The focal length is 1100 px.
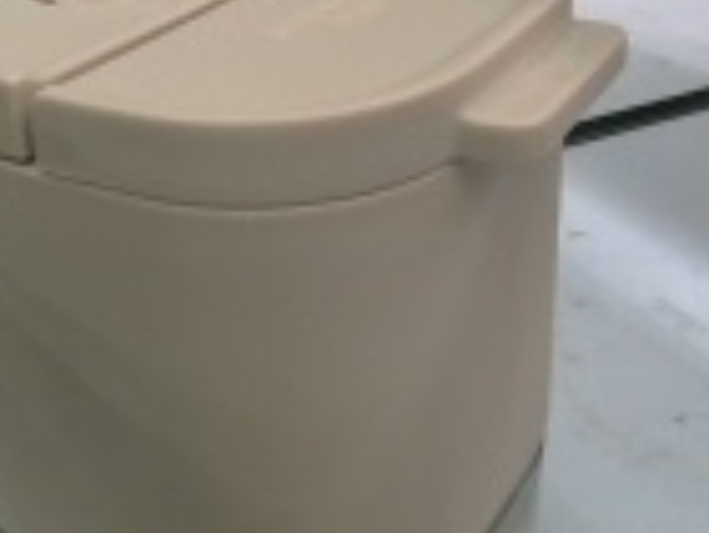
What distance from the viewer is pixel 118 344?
90 millimetres

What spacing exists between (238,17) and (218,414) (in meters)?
0.035

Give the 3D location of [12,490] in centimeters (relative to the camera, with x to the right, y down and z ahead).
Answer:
(-3.5, 2.3, 10.8)

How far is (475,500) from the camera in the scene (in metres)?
0.110

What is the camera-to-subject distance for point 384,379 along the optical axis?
9.2 cm

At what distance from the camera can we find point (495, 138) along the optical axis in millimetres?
84

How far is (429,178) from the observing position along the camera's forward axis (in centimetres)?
8.4

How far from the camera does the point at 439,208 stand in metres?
0.087

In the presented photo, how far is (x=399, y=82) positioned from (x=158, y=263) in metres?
0.023

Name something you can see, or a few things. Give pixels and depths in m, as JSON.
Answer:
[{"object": "container", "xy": [253, 269], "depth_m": 0.083}]

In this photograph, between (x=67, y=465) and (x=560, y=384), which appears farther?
(x=560, y=384)

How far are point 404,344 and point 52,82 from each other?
35 millimetres

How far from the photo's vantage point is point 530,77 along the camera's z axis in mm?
90

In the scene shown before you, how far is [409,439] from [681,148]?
29.5cm

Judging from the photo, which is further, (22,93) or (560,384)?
(560,384)

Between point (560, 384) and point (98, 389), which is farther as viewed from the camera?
point (560, 384)

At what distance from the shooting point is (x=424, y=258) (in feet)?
0.289

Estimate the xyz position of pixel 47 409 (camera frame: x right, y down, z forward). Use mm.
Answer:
(-28, 13, 98)
